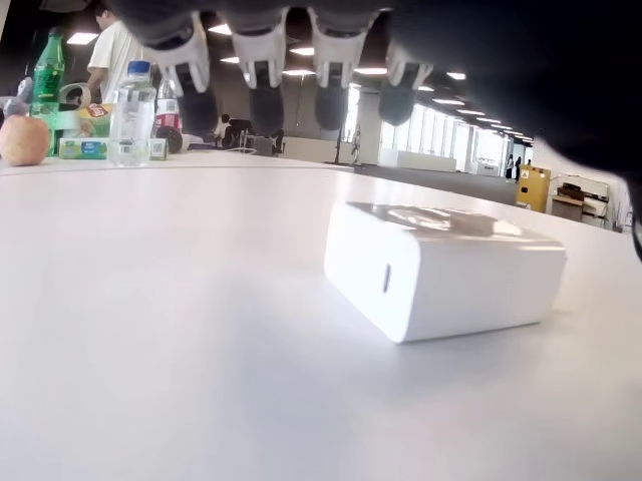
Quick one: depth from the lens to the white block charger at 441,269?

around 101 millimetres

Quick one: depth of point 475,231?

around 113 millimetres

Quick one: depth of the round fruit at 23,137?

around 393 millimetres

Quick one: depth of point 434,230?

around 109 millimetres

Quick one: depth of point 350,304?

around 131 millimetres

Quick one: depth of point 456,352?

around 104 millimetres

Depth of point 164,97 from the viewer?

around 827 millimetres

